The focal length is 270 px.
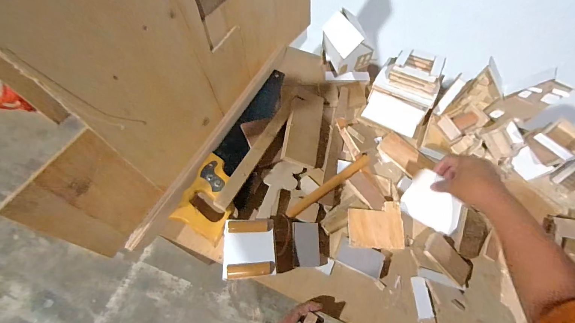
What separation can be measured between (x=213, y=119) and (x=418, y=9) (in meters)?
0.81

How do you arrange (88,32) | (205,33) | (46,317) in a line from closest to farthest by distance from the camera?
1. (88,32)
2. (205,33)
3. (46,317)

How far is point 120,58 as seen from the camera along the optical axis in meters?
0.35

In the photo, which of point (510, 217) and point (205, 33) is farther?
point (205, 33)

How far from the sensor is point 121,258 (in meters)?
1.18

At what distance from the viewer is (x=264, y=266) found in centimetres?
41.6

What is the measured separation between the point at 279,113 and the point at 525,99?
1.583ft

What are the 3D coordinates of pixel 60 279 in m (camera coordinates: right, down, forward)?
(-0.975, 0.506, 1.176)

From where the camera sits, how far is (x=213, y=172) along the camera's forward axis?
511 mm

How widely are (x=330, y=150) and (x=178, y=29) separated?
345 mm

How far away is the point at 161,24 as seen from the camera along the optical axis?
1.255 feet

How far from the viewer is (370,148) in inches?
22.85

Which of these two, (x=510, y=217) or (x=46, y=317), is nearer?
(x=510, y=217)

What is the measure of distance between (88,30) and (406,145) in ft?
1.84

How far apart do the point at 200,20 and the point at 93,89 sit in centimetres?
19.7

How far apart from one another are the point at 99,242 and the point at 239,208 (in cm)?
22.4

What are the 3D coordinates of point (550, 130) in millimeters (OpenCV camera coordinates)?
(467, -56, 486)

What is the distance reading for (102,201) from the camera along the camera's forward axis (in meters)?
0.41

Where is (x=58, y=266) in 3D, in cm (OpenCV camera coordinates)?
(-98.7, 45.3, 118.0)

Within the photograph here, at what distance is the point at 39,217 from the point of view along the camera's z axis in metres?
0.34

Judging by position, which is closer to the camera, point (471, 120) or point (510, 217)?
point (510, 217)

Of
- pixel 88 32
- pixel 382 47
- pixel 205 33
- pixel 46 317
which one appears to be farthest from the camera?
pixel 46 317

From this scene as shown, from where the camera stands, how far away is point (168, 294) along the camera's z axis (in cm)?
117.0
